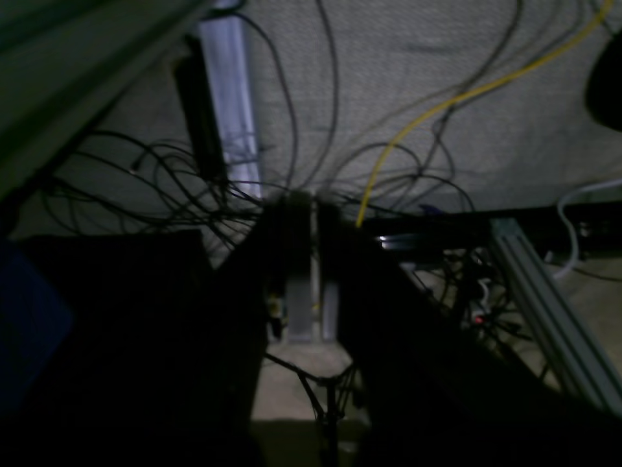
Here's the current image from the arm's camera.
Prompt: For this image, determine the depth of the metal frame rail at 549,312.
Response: ~579 mm

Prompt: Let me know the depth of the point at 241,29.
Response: ~482 mm

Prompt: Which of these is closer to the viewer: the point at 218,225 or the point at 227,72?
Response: the point at 227,72

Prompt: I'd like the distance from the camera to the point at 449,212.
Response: ~737 mm

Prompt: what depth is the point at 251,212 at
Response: ~730 mm

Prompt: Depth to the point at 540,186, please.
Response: ~690 mm

